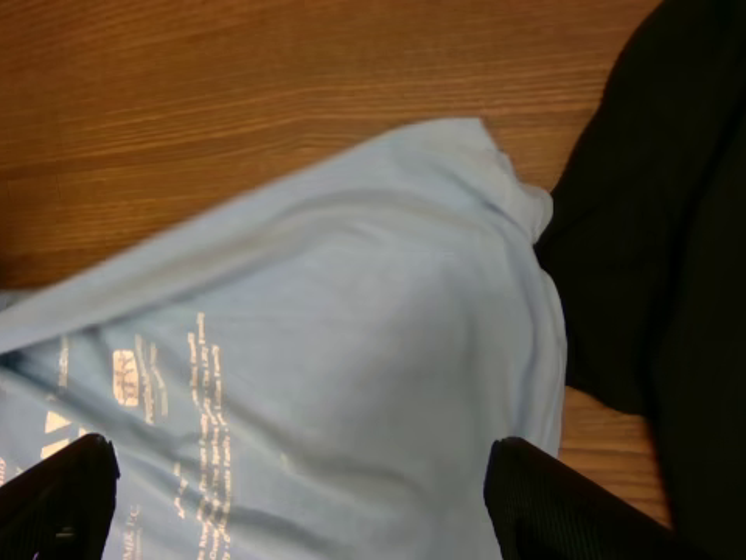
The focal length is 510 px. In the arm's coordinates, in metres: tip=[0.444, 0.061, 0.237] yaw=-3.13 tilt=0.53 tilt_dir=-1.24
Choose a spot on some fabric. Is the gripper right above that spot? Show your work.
Fabric: at (302, 352)
Going straight down, the gripper lands at: (368, 358)
Gap right in the picture ≈ -0.044 m
Gap up in the picture ≈ 0.004 m
Picture right, in the arm's axes = (cos(yaw), sin(yaw)) = (cos(-3.13), sin(-3.13)) = (-1.000, -0.012)
Picture up, in the arm's axes = (-sin(yaw), cos(yaw)) = (0.012, -1.000)
Move = gap right × picture right + gap up × picture up = -0.044 × (-1.000, -0.012) + 0.004 × (0.012, -1.000) = (0.044, -0.003) m
Goal = tip + move = (0.444, 0.061) + (0.044, -0.003) = (0.488, 0.058) m
Distance to move = √(0.044² + (-0.003)²) = 0.044 m
Lined up (within 0.02 m)? 0.044 ≥ 0.02, so no
